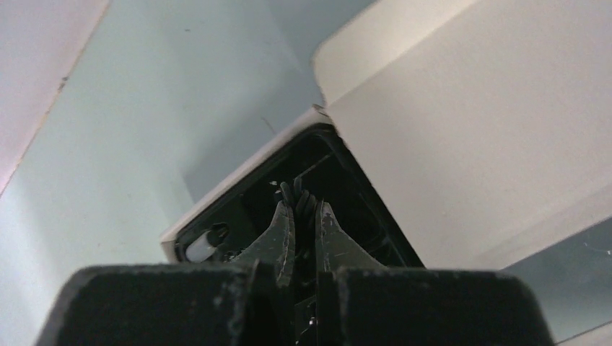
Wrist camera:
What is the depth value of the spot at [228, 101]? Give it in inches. It's about 13.3 in away.
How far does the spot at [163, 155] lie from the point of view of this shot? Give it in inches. That's 15.2 in.
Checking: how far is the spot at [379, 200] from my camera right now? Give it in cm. Its depth is about 20.7 cm.
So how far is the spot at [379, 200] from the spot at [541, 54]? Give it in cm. Roughly 13.0 cm.
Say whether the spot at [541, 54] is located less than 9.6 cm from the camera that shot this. No
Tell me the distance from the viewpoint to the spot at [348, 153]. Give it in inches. The camera is 8.6 in from the spot at [348, 153].
